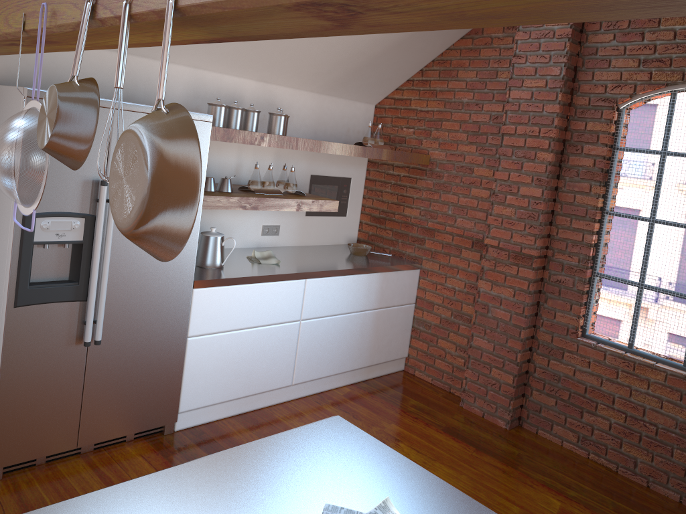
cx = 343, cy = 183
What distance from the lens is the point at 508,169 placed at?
3.95 m

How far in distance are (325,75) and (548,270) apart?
6.79 ft

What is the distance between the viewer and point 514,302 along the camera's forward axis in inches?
152

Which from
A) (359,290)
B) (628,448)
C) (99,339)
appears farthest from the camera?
(359,290)

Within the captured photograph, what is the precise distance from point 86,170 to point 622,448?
11.0 feet

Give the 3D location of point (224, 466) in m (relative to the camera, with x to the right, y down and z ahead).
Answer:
(-0.29, 0.69, 1.43)

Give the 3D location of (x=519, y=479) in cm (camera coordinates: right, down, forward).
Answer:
(98, 164, 326)

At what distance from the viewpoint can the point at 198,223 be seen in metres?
3.17

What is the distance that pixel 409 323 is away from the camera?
460cm

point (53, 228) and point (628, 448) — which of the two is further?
point (628, 448)

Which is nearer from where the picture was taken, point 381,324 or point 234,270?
point 234,270

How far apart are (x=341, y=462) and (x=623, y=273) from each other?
611cm

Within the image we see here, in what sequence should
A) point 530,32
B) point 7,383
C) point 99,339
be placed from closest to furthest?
point 7,383, point 99,339, point 530,32

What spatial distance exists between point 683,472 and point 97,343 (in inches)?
125

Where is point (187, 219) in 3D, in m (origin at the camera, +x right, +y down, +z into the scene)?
(-0.23, 0.06, 0.89)

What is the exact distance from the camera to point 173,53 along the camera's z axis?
11.9 ft

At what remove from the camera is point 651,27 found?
3.47m

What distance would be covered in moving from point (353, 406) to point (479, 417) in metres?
0.86

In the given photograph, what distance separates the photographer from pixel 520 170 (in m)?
3.89

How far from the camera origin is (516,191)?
3890 mm

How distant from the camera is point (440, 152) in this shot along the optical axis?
452 centimetres

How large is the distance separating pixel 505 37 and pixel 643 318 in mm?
4144

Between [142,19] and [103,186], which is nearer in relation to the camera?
[142,19]
